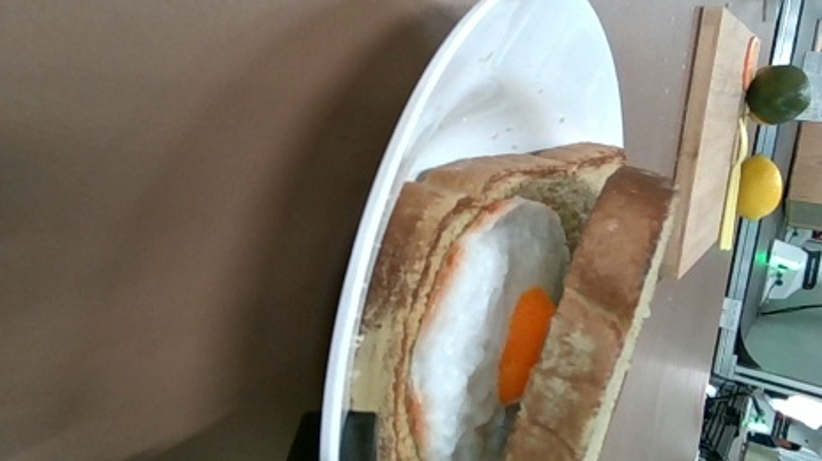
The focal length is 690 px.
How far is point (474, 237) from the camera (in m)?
0.19
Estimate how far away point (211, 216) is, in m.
0.14
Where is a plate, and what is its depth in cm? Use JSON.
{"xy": [520, 80], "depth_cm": 22.1}
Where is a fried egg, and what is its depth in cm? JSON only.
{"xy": [492, 304], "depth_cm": 18.9}
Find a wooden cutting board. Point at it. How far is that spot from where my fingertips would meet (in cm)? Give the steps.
Where the fingertips would meet: pixel (335, 452), depth: about 16.4 cm
Wooden cutting board: pixel (713, 113), depth: about 61.1 cm
Ahead = object depth - fingertip depth = 61.1 - 16.4 = 44.7 cm
Right of the fingertips: about 31.0 cm
Down from the fingertips: about -13.4 cm
Total distance = sqrt(ahead^2 + right^2 + down^2) = sqrt(44.7^2 + 31.0^2 + (-13.4)^2) = 56.0 cm
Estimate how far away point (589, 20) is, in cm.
22.0
